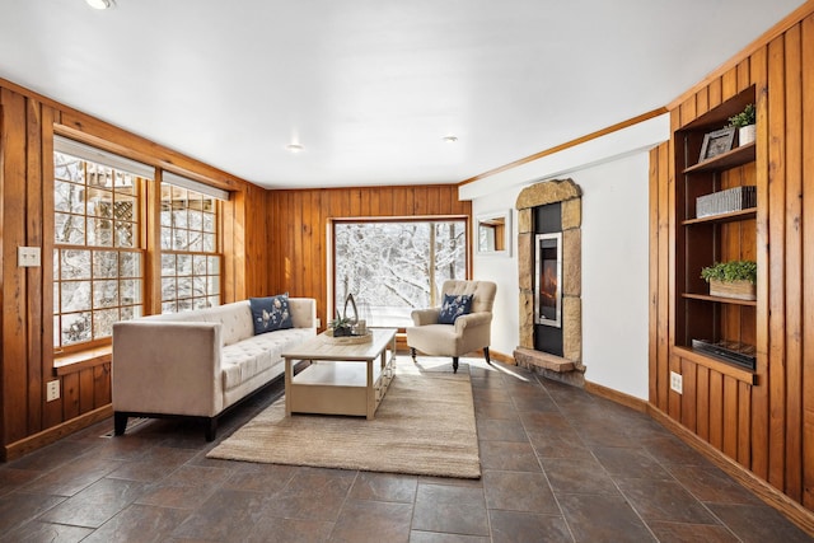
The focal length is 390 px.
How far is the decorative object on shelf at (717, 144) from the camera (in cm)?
246.9
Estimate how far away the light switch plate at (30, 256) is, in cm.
245.5
